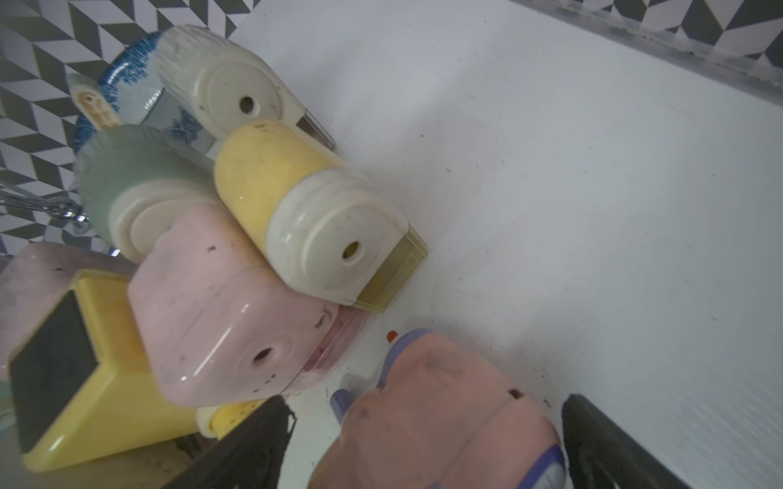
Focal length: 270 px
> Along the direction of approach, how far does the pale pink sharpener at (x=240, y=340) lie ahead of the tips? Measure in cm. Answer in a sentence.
Along the gripper's pointing direction, the pale pink sharpener at (x=240, y=340) lies ahead of the fingertips by 0.6 cm.
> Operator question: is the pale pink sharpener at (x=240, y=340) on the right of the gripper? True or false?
False.
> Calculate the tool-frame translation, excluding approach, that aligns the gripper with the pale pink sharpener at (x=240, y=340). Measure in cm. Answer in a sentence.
To line the gripper up with the pale pink sharpener at (x=240, y=340) in its own frame, it should move 5.7 cm to the left and 2.2 cm up.
